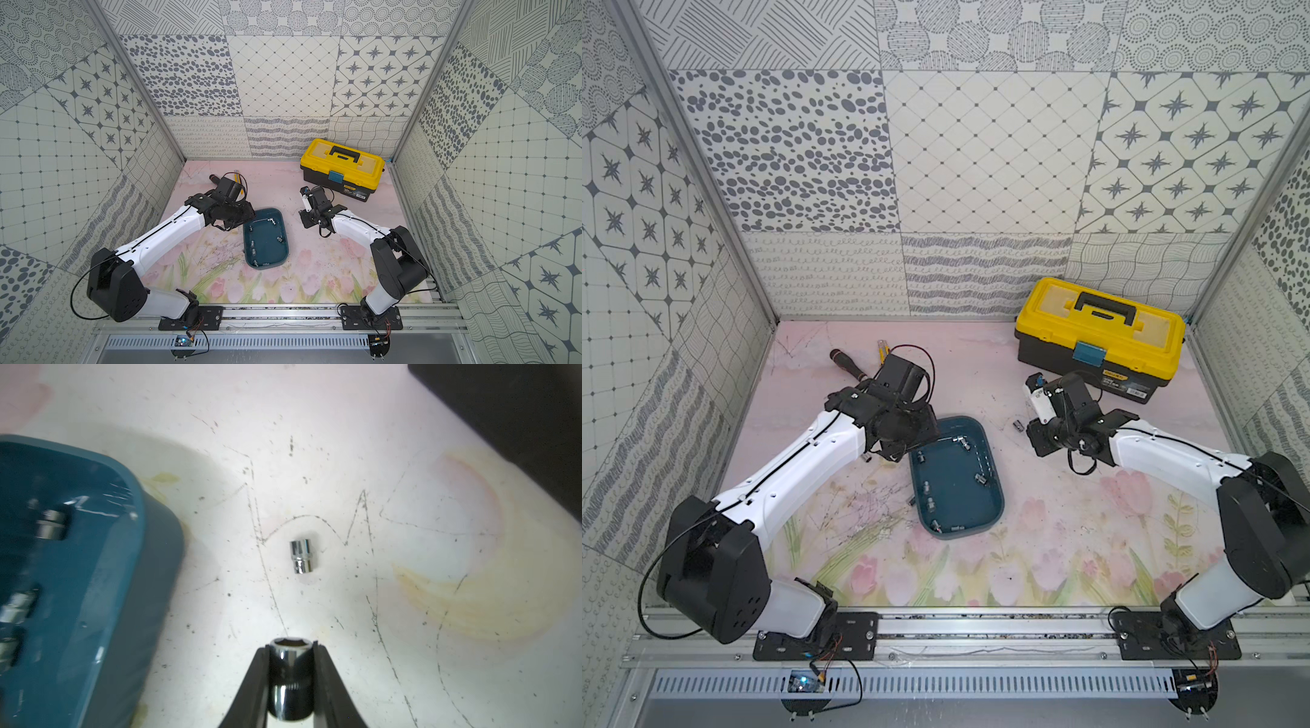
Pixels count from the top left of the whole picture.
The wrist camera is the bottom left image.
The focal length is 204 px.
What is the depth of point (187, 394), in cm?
21.5
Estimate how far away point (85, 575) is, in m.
0.186
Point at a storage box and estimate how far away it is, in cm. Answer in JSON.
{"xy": [79, 569], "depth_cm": 18.7}
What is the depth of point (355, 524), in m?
0.179
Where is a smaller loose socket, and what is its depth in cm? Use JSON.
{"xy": [300, 556], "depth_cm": 16.1}
